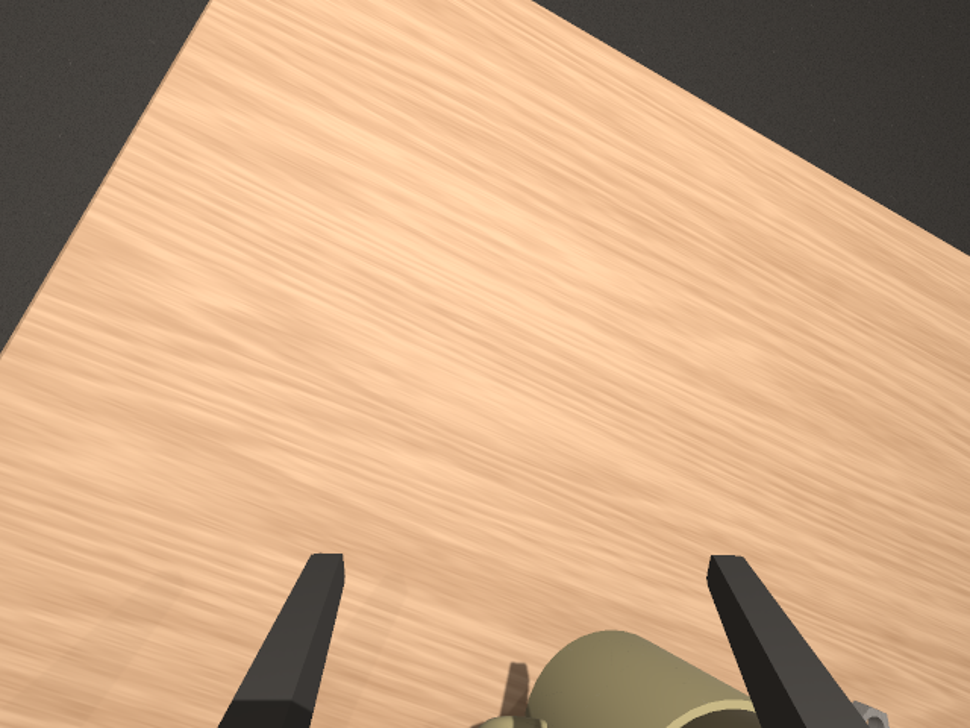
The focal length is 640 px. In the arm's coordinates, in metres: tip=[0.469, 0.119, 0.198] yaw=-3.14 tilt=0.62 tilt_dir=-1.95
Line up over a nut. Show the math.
Nut: at (872, 715)
Where the gripper would land, going straight down: (415, 508)
Error right in the image: about 0.238 m
Error up in the image: about -0.105 m
Image right, in the arm's axes = (cos(yaw), sin(yaw)) = (cos(-3.14), sin(-3.14)) = (-1.000, -0.002)
Image up, in the arm's axes = (-sin(yaw), cos(yaw)) = (0.002, -1.000)
Move = error right * image right + error up * image up = 0.238 * (-1.000, -0.002) + (-0.105) * (0.002, -1.000) = (-0.238, 0.105) m
Target = tip + move = (0.469, 0.119) + (-0.238, 0.105) = (0.231, 0.224) m
Distance to move = sqrt((-0.238)^2 + 0.105^2) = 0.260 m
Lined up before the move (within 0.02 m)? 0.260 >= 0.02, so no
